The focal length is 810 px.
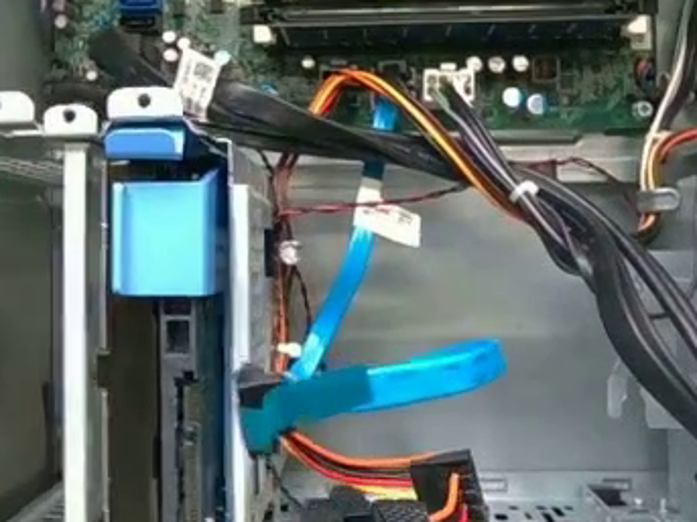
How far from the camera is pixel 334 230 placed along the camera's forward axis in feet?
1.11

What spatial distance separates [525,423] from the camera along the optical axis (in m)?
0.34

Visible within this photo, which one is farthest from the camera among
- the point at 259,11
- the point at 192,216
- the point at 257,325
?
the point at 259,11

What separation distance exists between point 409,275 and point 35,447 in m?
0.16

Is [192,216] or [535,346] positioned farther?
[535,346]

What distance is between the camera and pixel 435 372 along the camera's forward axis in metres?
0.21

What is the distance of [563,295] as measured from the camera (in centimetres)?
34.1

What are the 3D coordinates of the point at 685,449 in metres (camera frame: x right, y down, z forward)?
(0.127, 0.071, 0.312)

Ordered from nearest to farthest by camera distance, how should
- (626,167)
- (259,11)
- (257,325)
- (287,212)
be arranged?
1. (257,325)
2. (287,212)
3. (259,11)
4. (626,167)

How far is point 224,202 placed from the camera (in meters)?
0.20

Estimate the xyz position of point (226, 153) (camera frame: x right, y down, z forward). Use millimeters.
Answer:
(-30, -26, 195)

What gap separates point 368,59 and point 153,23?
0.287ft

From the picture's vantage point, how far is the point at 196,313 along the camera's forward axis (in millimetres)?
187

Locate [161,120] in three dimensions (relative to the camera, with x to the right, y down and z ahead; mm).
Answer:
(-44, -33, 185)

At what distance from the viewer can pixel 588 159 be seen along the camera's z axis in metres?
0.33

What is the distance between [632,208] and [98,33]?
0.709 feet

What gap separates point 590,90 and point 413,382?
16.7 cm

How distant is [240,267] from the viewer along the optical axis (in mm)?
195

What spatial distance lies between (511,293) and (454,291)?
0.02m

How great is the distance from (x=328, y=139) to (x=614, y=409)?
0.13m

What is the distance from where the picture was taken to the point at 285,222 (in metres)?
0.27

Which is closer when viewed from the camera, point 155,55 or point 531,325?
point 155,55
